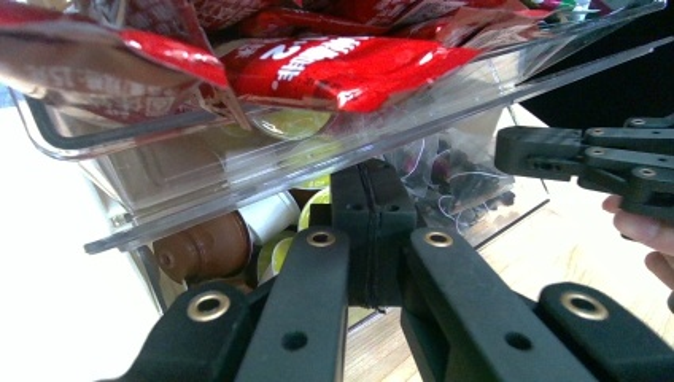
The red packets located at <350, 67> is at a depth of 0.05 metres.
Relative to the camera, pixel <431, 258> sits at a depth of 0.07 metres.
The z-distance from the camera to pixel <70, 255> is 0.24 metres.
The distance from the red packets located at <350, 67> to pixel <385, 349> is 0.23 metres.
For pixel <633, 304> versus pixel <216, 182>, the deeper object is pixel <633, 304>.
